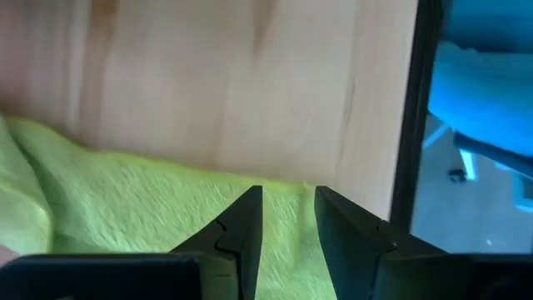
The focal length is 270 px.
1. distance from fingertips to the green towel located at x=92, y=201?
Roughly 12.7 cm.
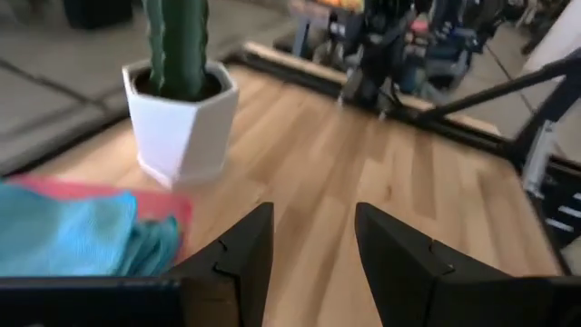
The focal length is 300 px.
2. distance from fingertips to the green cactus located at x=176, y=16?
Roughly 29.3 cm.
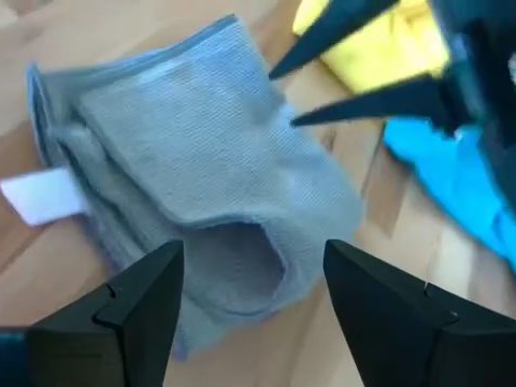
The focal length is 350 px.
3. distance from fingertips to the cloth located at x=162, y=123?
Roughly 11.4 cm.
